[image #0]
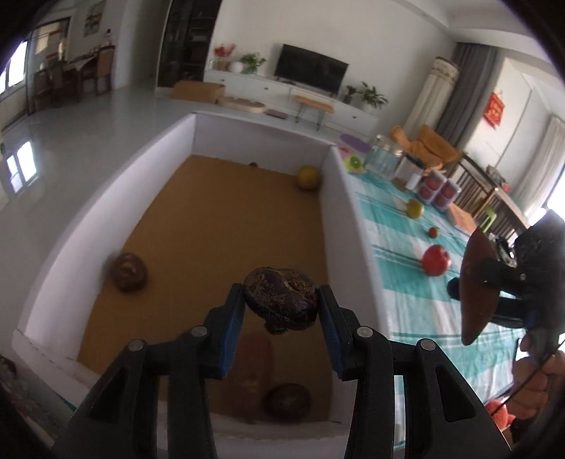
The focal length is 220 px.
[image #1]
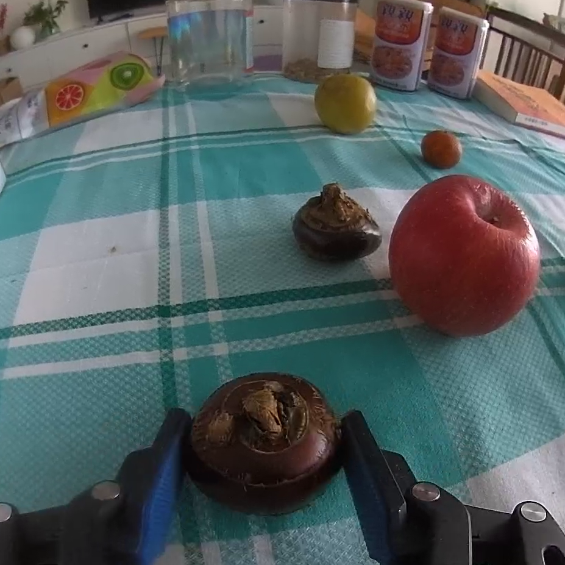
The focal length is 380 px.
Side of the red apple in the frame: right.
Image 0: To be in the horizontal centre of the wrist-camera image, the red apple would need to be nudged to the left.
